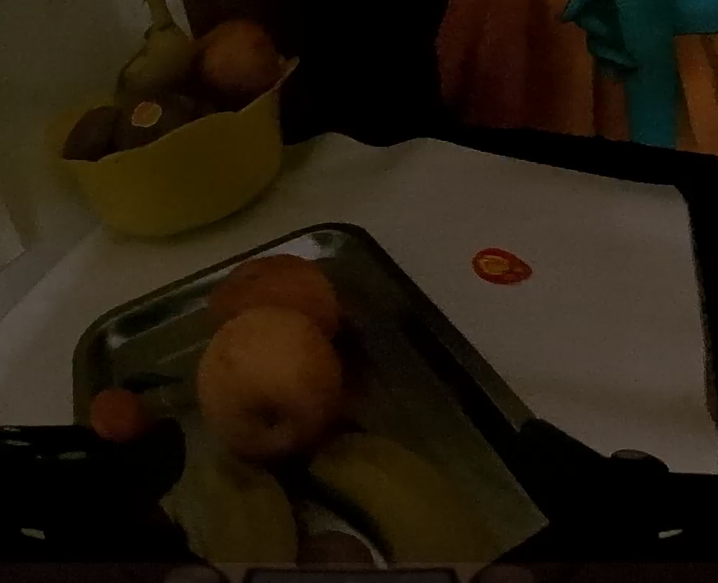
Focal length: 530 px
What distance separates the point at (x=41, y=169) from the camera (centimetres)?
39.8 centimetres
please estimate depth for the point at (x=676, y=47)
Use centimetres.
48.2 centimetres
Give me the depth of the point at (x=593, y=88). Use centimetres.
56.3 centimetres
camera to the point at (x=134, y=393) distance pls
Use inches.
11.3 inches
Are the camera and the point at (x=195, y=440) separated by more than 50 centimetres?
No
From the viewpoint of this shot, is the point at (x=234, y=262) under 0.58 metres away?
Yes
